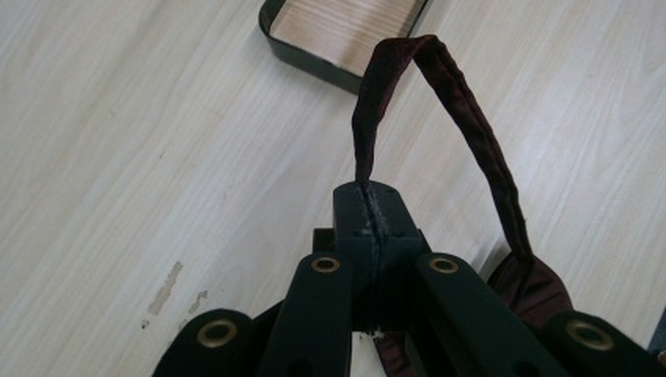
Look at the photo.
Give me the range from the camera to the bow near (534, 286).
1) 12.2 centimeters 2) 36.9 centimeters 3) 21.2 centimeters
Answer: 3) 21.2 centimeters
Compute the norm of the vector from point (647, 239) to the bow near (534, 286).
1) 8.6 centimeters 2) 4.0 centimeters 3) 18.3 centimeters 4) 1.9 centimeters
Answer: 1) 8.6 centimeters
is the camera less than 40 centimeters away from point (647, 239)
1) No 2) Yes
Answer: 2) Yes
